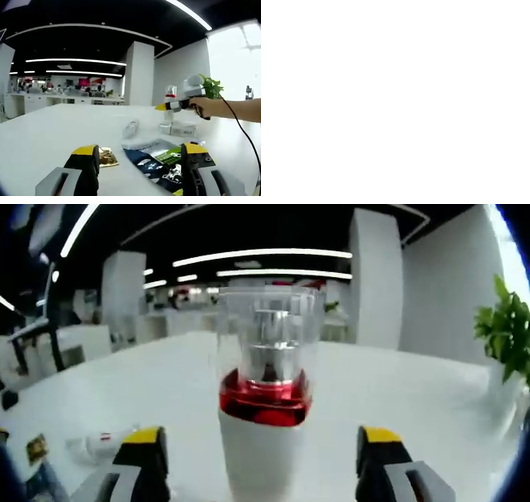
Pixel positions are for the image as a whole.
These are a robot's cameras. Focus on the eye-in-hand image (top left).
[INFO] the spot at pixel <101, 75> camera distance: 5.303 m
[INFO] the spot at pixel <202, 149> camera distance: 0.072 m
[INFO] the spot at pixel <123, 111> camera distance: 0.744 m
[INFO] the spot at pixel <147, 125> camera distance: 0.402 m
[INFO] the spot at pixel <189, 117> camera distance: 0.563 m
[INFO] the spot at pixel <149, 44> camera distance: 3.077 m
